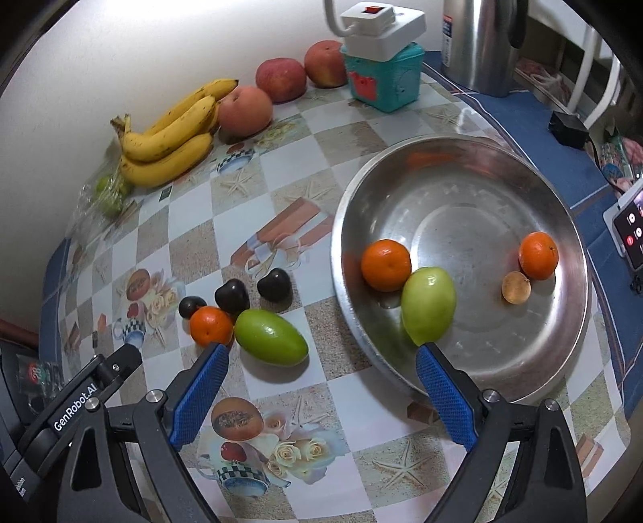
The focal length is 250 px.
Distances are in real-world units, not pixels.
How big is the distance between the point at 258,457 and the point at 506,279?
0.240 meters

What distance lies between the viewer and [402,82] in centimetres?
20.1

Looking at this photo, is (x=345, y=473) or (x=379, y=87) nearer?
(x=345, y=473)

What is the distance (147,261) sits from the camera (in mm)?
245

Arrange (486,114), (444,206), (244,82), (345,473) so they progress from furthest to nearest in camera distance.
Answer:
1. (244,82)
2. (486,114)
3. (444,206)
4. (345,473)

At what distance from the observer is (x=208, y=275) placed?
21.9 centimetres

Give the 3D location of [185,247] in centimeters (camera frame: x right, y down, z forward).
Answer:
(-14.4, -3.1, 23.5)

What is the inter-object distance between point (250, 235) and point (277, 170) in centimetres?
7.8

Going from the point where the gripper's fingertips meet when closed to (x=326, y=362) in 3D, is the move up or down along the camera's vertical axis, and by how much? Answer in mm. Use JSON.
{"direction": "down", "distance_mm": 27}

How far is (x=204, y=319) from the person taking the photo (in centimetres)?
17.3

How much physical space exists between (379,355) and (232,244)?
0.164 m

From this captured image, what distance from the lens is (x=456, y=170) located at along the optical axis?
191 mm

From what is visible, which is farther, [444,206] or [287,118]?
[287,118]

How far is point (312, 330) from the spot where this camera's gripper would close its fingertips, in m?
0.056

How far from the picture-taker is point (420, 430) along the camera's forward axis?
0.469 ft

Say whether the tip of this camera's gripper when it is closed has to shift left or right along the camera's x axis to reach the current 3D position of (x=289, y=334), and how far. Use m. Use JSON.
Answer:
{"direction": "left", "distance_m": 0.021}

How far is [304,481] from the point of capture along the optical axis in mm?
145

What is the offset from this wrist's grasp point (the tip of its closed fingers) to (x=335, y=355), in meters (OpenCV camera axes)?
(0.010, 0.021, 0.046)

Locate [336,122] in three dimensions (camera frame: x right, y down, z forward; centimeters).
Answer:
(1.9, -18.1, 24.8)

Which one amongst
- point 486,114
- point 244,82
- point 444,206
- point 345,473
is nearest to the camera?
point 345,473

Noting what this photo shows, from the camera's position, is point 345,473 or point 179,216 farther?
point 179,216

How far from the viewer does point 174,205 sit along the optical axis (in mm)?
259

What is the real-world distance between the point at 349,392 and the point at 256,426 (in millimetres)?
81

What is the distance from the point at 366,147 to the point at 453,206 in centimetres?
10.6

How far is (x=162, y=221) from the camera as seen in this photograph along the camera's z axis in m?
0.256

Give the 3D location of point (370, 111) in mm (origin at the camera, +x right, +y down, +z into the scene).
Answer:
(61, -200, 246)

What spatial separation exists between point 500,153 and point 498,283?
0.122 meters
